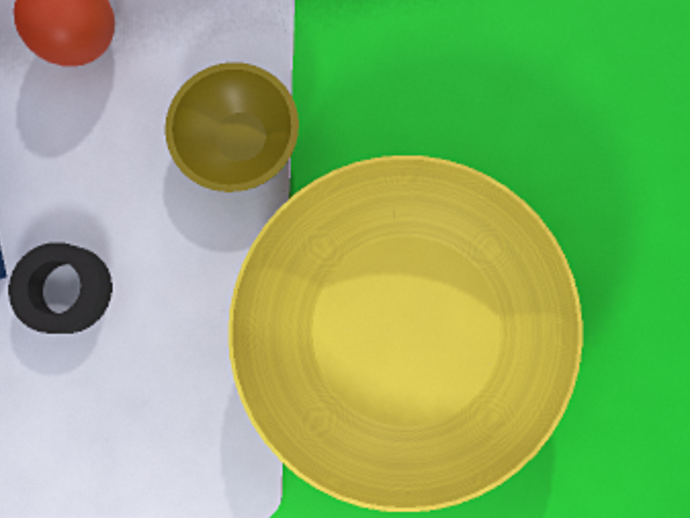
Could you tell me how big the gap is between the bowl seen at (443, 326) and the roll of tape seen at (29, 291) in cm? 9
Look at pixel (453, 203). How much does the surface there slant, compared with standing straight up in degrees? 42
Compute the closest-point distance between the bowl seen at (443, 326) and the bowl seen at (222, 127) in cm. 3
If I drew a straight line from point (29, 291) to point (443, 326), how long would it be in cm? 25
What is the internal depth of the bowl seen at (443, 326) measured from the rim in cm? 5
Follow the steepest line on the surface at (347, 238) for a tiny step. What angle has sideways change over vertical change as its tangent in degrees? 49
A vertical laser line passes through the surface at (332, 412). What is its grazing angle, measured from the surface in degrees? 50
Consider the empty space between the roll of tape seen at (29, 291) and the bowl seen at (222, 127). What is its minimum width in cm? 8
